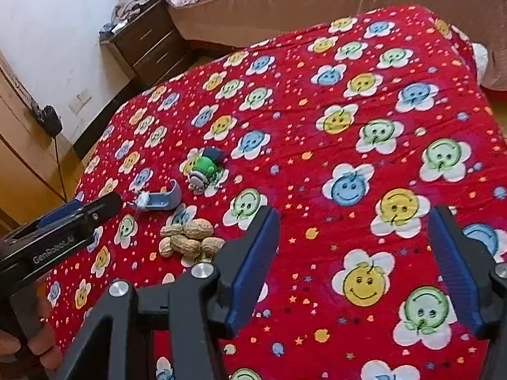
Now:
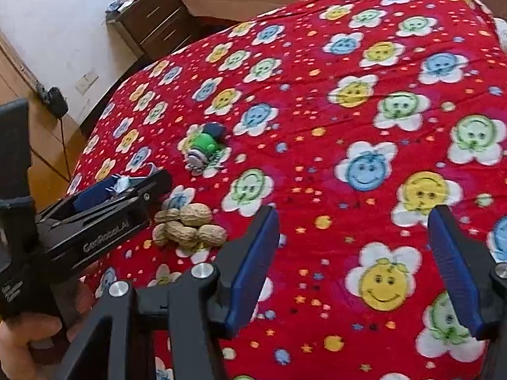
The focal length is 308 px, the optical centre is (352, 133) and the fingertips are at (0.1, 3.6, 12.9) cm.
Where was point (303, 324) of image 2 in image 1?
[295, 320]
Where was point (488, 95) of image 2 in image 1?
[456, 120]
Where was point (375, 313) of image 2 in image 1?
[357, 308]
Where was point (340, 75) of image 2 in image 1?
[325, 104]
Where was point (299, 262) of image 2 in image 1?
[291, 267]
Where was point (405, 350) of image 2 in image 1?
[383, 340]
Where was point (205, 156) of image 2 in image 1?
[206, 177]
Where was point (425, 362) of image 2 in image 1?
[401, 350]
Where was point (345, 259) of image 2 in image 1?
[331, 264]
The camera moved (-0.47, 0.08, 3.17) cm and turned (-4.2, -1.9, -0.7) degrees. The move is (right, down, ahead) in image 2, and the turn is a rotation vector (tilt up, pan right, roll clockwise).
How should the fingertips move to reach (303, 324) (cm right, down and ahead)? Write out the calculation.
Match in image 1: (295, 320)
Lens distortion: significant, but it mostly cancels in the depth
Without the rotation = (295, 320) rotated by (4.2, 1.9, 0.7) degrees = (306, 289)
Parallax in y = 289 − 324 = -35 px
Pixels from centre = 289 − 133 = 156 px
Depth = (focal length × move down − pixels from centre × move ahead) / parallax = (308 × 0.08 − 156 × 3.17) / (-35) = (24.64 − 494.52) / (-35) = -469.88 / (-35) = 13.4 cm
Right of the camera ≈ -2.5 cm
Down from the camera ≈ 9.8 cm
Offset = (right, down, depth) − fingertips = (-2.5, 9.8, 13.4) − (0.1, 3.6, 12.9) = (-2.6, 6.2, 0.5) cm
Between the fingers? no
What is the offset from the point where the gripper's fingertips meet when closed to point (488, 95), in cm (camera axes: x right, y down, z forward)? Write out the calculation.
Match in image 1: (456, 120)
Lens distortion: too large to triangulate
Estimated depth ≈ 20.0 cm
Right of the camera ≈ 9.6 cm
Down from the camera ≈ -2.7 cm
Offset = (right, down, depth) − fingertips = (9.6, -2.7, 20.0) − (0.1, 3.6, 12.9) = (9.5, -6.3, 7.1) cm
Between the fingers? no
